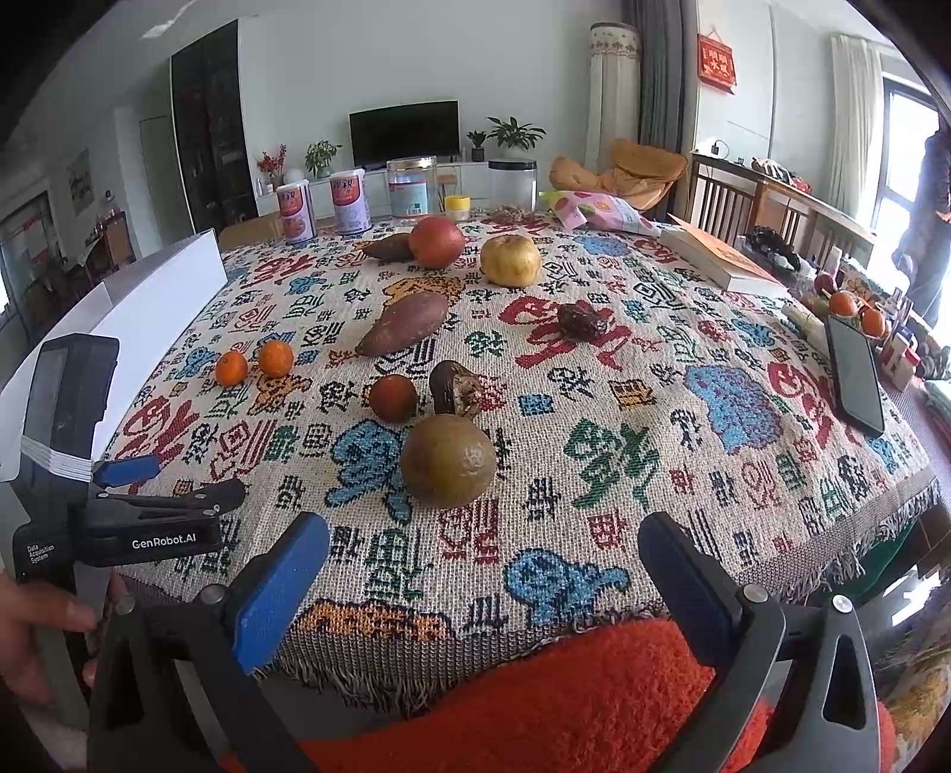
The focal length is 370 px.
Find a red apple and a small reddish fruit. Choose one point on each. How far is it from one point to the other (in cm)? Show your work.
Red apple: pixel (435, 242), depth: about 39.6 cm
Small reddish fruit: pixel (393, 398), depth: about 22.9 cm
Difference in the image plane: about 18.9 cm
Depth difference = 39.6 - 22.9 = 16.7 cm
Straight-line distance = sqrt(difference in the image plane^2 + depth difference^2) = sqrt(18.9^2 + 16.7^2) = 25.2 cm
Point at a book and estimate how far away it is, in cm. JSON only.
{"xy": [721, 261], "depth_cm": 42.0}
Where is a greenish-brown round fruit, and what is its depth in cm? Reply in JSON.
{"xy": [447, 461], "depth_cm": 16.9}
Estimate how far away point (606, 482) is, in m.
0.201
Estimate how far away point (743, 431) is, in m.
0.226
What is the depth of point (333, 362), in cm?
29.6
